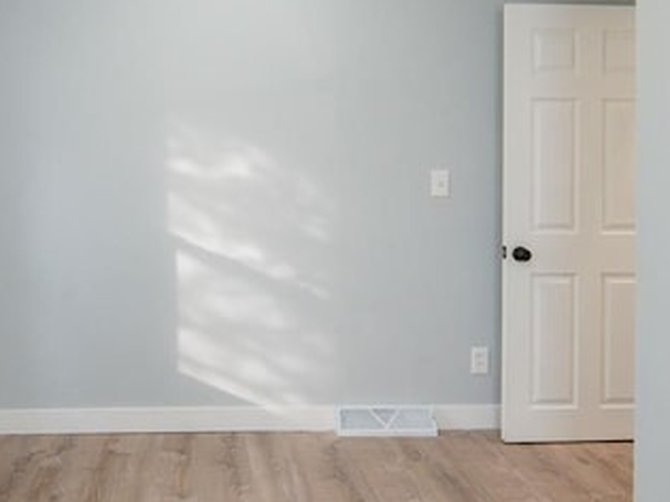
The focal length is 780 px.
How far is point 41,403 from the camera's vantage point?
372 centimetres

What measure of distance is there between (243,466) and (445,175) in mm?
1613

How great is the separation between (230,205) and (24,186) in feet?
3.16

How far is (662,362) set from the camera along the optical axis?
2.35 metres

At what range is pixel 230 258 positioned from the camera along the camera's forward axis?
12.2 ft

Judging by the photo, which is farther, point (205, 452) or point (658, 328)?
point (205, 452)

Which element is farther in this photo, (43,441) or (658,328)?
(43,441)

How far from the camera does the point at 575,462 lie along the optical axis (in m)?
3.47

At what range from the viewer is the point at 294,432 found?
377 centimetres

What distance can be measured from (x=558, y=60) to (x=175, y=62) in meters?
1.79

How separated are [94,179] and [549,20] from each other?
7.38 feet

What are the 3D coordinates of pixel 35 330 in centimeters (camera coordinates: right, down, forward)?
(-141, 37, 369)

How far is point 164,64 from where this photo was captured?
360cm

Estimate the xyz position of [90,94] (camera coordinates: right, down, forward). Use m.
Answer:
(-1.15, -0.74, 3.60)

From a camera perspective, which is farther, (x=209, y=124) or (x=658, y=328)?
(x=209, y=124)

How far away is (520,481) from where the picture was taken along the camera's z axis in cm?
325

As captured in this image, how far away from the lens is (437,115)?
3.71 meters

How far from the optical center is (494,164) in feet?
12.3

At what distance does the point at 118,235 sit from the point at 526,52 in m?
2.09

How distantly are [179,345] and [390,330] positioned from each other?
1006mm

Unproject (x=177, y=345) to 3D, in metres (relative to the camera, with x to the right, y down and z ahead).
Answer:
(-0.75, 0.44, 3.73)
